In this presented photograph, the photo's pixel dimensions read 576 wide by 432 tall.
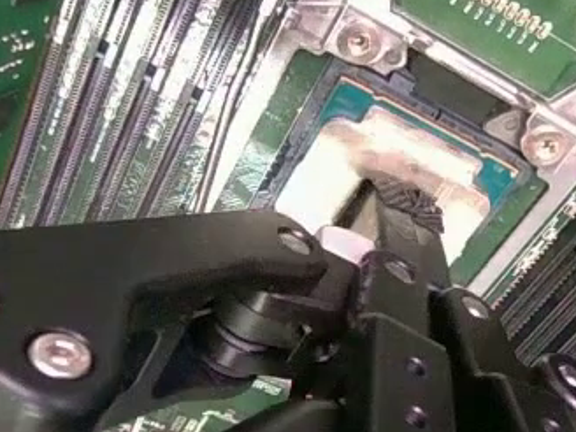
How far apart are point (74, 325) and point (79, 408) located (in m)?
0.010

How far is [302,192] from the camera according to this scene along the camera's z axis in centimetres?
15.7

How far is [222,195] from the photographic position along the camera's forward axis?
0.165m

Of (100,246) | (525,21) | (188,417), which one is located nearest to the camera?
(100,246)

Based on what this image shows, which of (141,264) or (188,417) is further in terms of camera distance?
(188,417)

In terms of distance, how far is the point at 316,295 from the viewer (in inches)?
4.39

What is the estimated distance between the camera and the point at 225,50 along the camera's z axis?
0.483 feet

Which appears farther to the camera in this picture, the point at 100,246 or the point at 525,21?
the point at 525,21

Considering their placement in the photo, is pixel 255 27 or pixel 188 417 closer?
pixel 255 27

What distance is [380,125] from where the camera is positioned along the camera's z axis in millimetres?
147

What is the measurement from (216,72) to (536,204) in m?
0.078

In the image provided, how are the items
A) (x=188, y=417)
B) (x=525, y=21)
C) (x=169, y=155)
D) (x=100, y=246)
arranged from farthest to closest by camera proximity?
(x=188, y=417) > (x=169, y=155) > (x=525, y=21) > (x=100, y=246)

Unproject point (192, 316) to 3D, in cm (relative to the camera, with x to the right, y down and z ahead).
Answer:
(-1.5, 1.6, 10.8)

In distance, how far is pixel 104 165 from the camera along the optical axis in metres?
0.163

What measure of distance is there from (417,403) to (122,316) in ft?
0.117

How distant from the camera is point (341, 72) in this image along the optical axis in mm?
146

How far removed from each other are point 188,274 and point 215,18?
0.070 meters

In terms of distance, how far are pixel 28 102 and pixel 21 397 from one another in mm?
101

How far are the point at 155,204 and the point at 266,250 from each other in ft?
0.224

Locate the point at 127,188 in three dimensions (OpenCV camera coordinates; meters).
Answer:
(-0.037, -0.006, 0.166)

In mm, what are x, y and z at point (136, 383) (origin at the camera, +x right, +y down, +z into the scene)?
(-21, 23, 95)

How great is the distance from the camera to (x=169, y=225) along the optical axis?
10.1 cm

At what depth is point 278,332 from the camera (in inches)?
4.21
